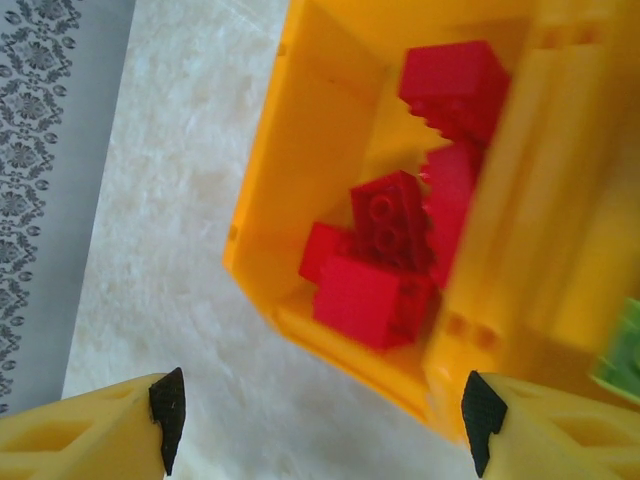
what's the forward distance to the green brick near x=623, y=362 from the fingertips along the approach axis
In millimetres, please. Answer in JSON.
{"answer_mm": 31}

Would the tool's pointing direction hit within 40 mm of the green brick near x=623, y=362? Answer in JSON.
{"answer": false}

